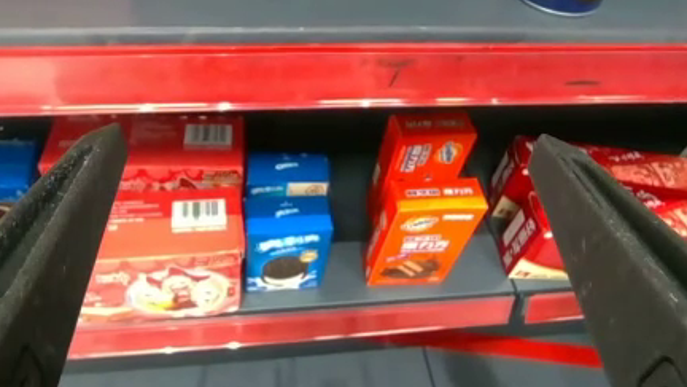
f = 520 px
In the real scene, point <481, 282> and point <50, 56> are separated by 23.6 inches, point to point.
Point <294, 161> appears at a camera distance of 24.4 inches.
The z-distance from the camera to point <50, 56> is 11.0 inches.
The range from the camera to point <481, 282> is 28.5 inches.
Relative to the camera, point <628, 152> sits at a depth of 28.8 inches.
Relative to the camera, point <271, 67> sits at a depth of 12.1 inches.
